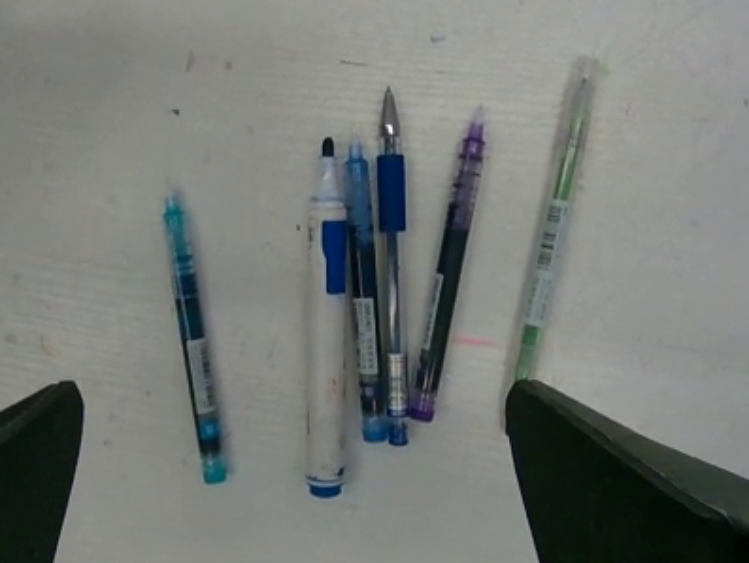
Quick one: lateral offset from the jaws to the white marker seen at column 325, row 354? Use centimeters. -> 1.1 centimeters right, approximately.
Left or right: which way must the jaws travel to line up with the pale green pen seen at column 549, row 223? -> Going by the photo, right.
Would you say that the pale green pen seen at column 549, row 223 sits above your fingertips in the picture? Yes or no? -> Yes.
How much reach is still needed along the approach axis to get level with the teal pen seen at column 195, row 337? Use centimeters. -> About 8.8 centimeters, forward only.
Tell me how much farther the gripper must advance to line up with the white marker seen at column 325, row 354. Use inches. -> 3.2 inches forward.
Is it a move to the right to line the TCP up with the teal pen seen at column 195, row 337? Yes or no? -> no
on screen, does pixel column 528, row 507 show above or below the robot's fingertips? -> Pixel column 528, row 507 appears below the robot's fingertips in the camera image.
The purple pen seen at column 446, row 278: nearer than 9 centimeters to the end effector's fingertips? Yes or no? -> no
